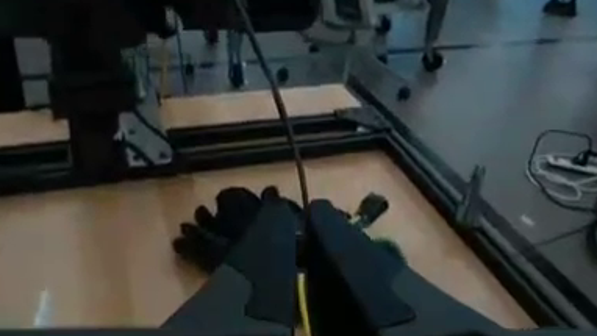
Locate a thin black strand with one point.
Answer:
[252,33]

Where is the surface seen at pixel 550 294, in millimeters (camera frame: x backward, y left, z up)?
(-497, -231, -116)

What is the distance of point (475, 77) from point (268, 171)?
253.7 cm

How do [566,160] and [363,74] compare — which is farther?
[363,74]

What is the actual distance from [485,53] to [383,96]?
1.007m

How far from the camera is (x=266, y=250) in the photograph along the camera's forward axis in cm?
8.0

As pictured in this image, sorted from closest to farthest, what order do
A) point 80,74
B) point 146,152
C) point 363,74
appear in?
1. point 80,74
2. point 146,152
3. point 363,74

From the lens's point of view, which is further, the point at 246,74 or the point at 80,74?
the point at 246,74

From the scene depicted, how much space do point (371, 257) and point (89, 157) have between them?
528mm

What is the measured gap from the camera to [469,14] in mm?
3800

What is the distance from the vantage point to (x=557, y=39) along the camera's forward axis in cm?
353.5

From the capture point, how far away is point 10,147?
1.837 feet

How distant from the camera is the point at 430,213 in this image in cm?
59.8

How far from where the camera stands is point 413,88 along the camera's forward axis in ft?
8.823

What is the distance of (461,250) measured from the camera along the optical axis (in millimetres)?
554

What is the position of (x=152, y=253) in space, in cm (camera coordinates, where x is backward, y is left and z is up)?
(-49.2, 14.4, -8.4)

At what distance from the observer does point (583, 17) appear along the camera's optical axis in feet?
13.192

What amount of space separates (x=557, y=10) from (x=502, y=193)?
2709 mm
